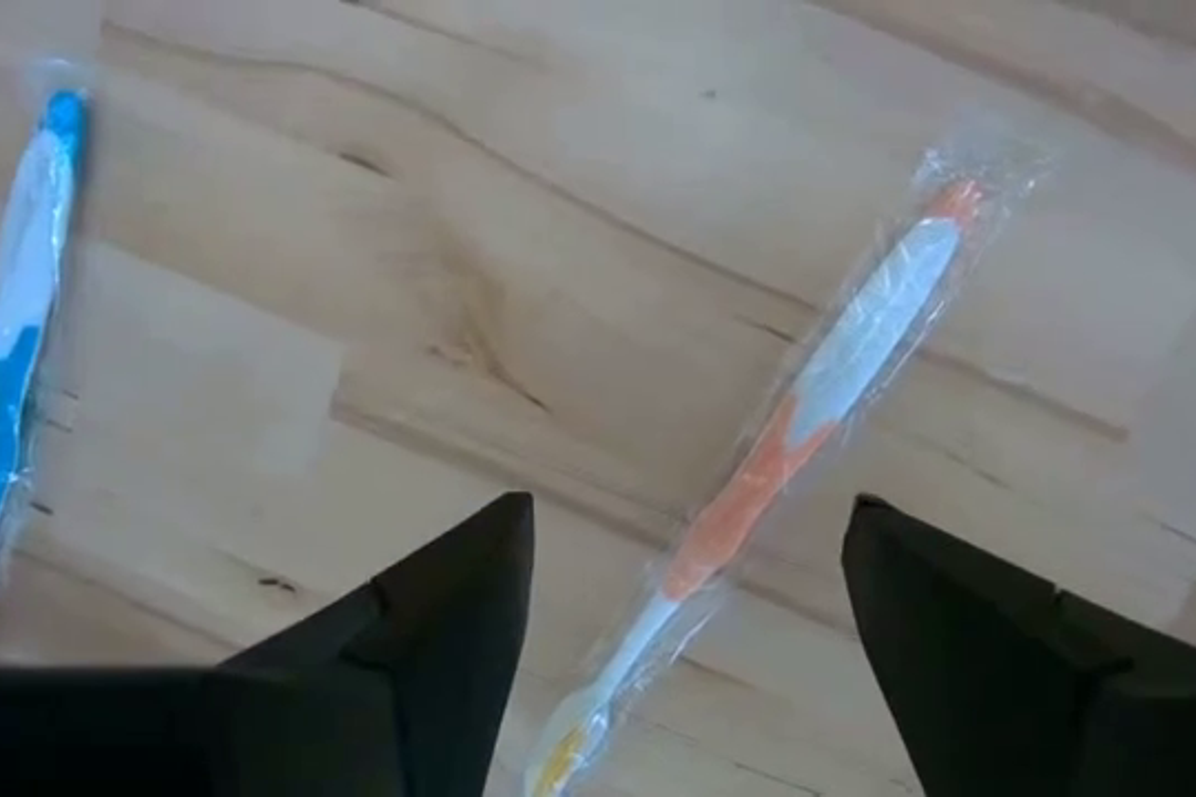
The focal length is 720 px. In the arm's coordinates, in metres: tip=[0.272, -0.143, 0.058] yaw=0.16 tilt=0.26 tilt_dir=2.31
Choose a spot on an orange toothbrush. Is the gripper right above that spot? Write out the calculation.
Orange toothbrush: pixel (802, 443)
Going straight down, the gripper lands at: (706, 434)
Gap right in the image ≈ 0.023 m
Gap up in the image ≈ -0.002 m
Image right, in the arm's axes = (cos(yaw), sin(yaw)) = (cos(0.16), sin(0.16)) = (0.987, 0.159)
Image up, in the arm's axes = (-sin(yaw), cos(yaw)) = (-0.159, 0.987)
Move = gap right × image right + gap up × image up = 0.023 × (0.987, 0.159) + (-0.002) × (-0.159, 0.987) = (0.023, 0.002) m
New position = tip + move = (0.272, -0.143) + (0.023, 0.002) = (0.295, -0.141) m
Distance to move = √(0.023² + 0.002²) = 0.023 m
Lined up (within 0.02 m)? 0.023 ≥ 0.02, so no
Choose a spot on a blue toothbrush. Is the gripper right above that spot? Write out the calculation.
Blue toothbrush: pixel (3, 379)
Going straight down, the gripper lands at: (706, 434)
Gap right in the image ≈ -0.194 m
Gap up in the image ≈ 0.011 m
Image right, in the arm's axes = (cos(yaw), sin(yaw)) = (cos(0.16), sin(0.16)) = (0.987, 0.159)
Image up, in the arm's axes = (-sin(yaw), cos(yaw)) = (-0.159, 0.987)
Move = gap right × image right + gap up × image up = -0.194 × (0.987, 0.159) + 0.011 × (-0.159, 0.987) = (-0.193, -0.020) m
New position = tip + move = (0.272, -0.143) + (-0.193, -0.020) = (0.079, -0.163) m
Distance to move = √((-0.193)² + (-0.020)²) = 0.194 m
Lined up (within 0.02 m)? 0.194 ≥ 0.02, so no
